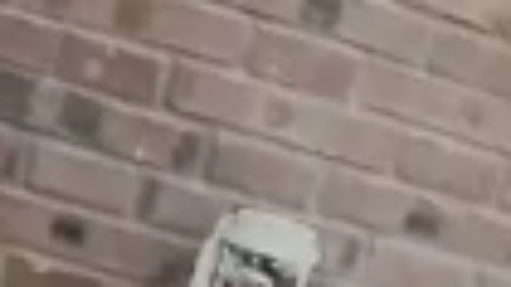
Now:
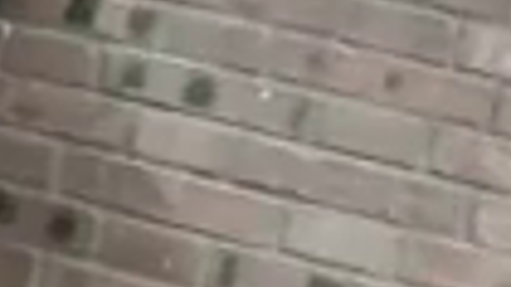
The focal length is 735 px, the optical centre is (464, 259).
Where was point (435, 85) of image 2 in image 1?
out of view
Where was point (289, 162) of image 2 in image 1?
out of view
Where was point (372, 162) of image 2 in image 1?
out of view
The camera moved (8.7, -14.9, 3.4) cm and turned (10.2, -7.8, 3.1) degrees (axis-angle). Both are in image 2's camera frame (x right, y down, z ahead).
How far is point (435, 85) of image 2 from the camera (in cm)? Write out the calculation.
Match in image 1: out of view, so can't triangulate
Depth by eye ≈ 73.1 cm
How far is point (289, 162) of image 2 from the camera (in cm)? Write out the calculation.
Match in image 1: out of view, so can't triangulate
Depth by eye ≈ 71.7 cm
